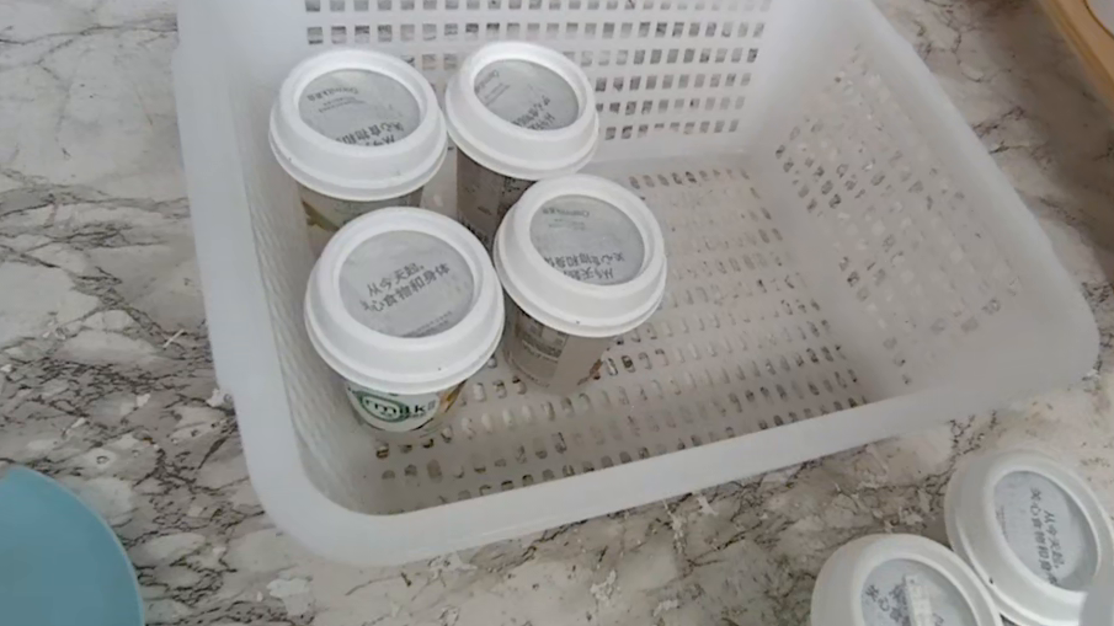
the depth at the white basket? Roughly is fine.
Estimated at 44 centimetres.

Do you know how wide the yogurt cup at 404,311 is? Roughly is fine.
7 centimetres wide.

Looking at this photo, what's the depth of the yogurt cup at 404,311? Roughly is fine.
Somewhere near 29 centimetres.

